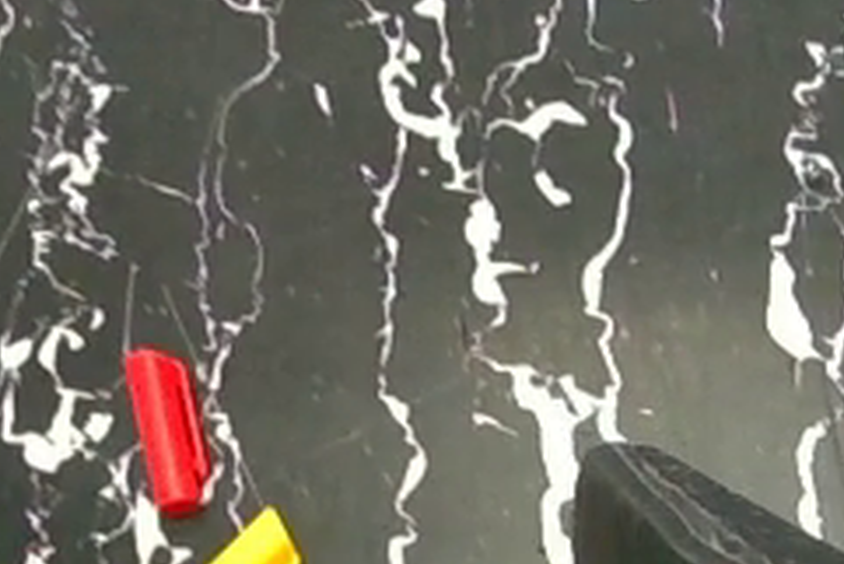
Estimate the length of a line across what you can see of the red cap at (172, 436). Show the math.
Physical size ≈ 4.3 cm
Opposite edges: (153, 350), (190, 514)
Size in pixels = √((190 − 153)² + (514 − 350)²) = 168 px
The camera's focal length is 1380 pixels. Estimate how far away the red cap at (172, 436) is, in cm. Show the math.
Depth = focal length × physical size ÷ size in pixels = 1380 × 4.3 ÷ 168 = 35.3 cm
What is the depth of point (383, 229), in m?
0.354
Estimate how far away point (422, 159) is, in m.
0.359
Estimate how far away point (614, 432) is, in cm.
31.5
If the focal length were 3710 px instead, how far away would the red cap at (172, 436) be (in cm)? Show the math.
Depth = focal length × physical size ÷ size in pixels = 3710 × 4.3 ÷ 168 = 95.0 cm
